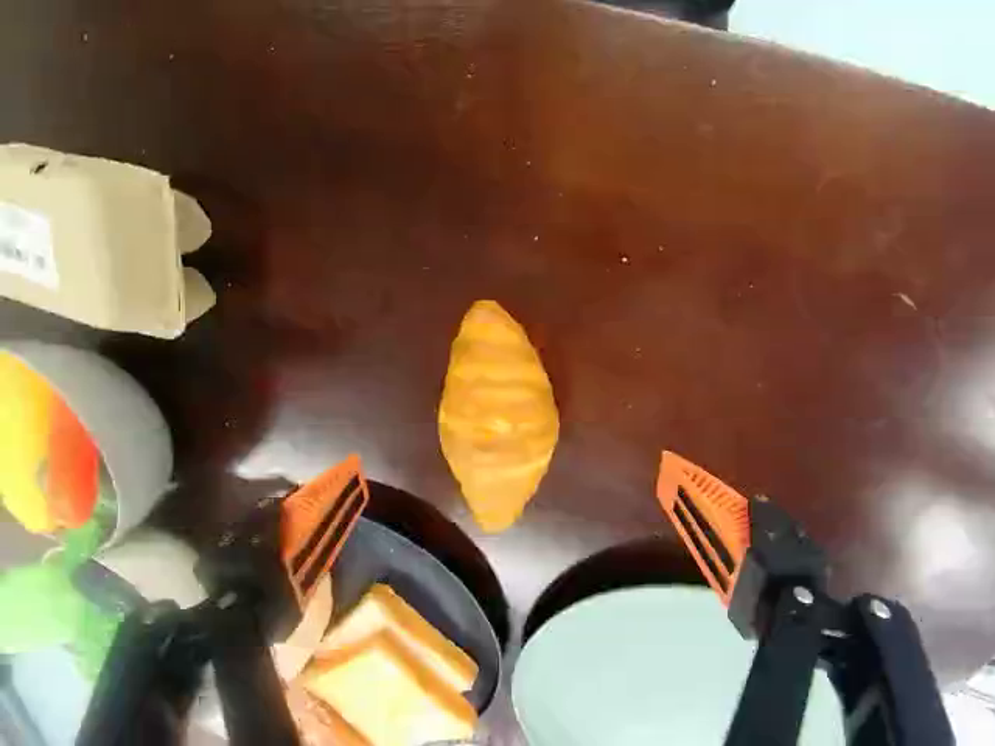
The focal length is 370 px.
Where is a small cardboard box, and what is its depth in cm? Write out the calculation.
Location: (98, 232)
Opposite edges: (88, 324), (118, 163)
Apparent size = √((118 - 88)² + (324 - 163)²) = 164 px
True size ≈ 8.7 cm
Depth = focal length · true size / apparent size = 370 · 8.7 / 164 = 19.6 cm
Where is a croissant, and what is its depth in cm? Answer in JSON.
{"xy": [499, 420], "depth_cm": 18.7}
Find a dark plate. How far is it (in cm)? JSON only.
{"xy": [378, 555], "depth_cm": 28.8}
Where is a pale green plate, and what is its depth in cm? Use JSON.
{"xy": [638, 667], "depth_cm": 26.7}
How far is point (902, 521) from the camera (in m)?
0.203
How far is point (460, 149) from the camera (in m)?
0.189
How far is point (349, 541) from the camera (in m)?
0.288
